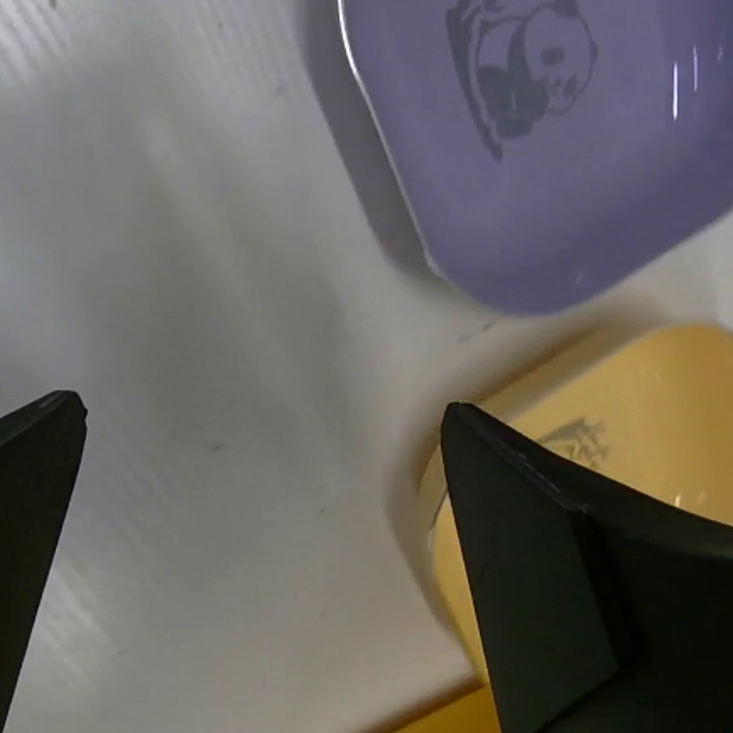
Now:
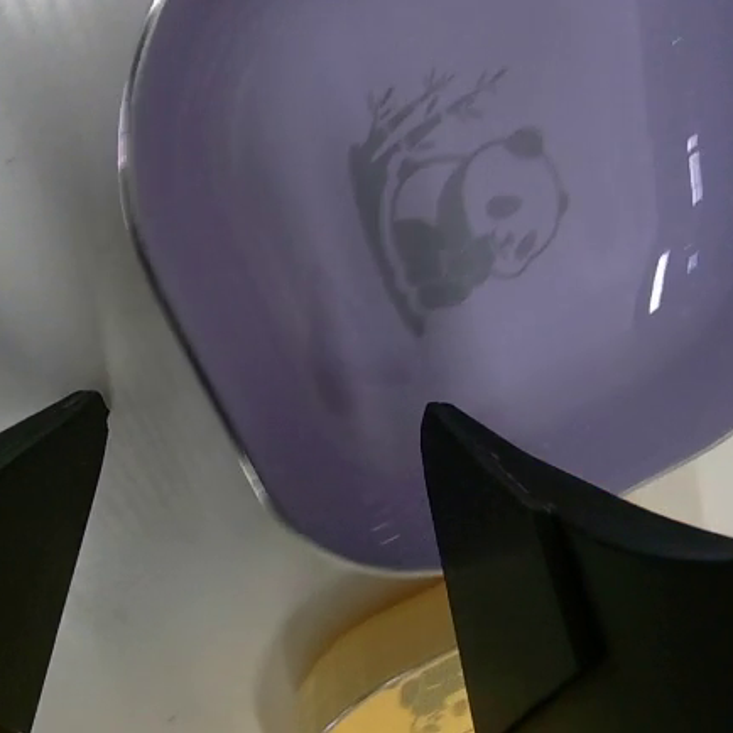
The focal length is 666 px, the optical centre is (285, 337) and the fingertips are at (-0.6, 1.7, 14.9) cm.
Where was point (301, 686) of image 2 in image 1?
[420, 486]
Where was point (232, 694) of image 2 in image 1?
[367, 493]
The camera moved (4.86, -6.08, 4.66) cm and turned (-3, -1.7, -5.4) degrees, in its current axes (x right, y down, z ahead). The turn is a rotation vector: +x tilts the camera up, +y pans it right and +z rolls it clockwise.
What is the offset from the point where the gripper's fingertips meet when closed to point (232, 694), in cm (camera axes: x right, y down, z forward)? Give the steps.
Same point in image 1: (367, 493)
Lens distortion: small
Without the rotation = (367, 493) rotated by (3, 1.7, 5.4) degrees = (373, 465)
Parallax in y = 465 - 694 = -229 px
Pixels from centre = 465 - 337 = 128 px
Depth = (focal length * move down - pixels from centre * move ahead) / parallax = (666 * (-6.08) - 128 * 4.66) / (-229) = (-4049.28 - 596.48) / (-229) = -4645.76 / (-229) = 20.3 cm
Right of the camera = (x - centre x) * depth / focal length = (232 - 285) * 20.3 / 666 = -1.6 cm
Down from the camera = (y - centre y) * depth / focal length = (694 - 337) * 20.3 / 666 = 10.9 cm
Offset = (right, down, depth) - fingertips = (-1.6, 10.9, 20.3) - (-0.6, 1.7, 14.9) = (-1.0, 9.2, 5.4) cm
Between the fingers? no
